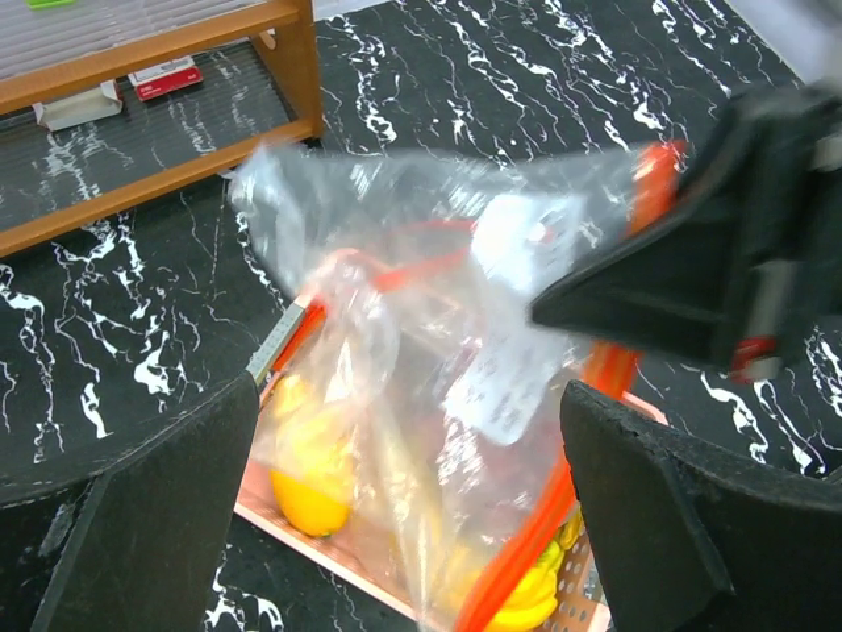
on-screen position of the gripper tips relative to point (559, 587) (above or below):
above
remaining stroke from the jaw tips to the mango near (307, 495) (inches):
2.2
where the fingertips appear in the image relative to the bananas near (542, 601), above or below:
above
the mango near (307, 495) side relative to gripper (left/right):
left
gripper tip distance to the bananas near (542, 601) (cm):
28.6
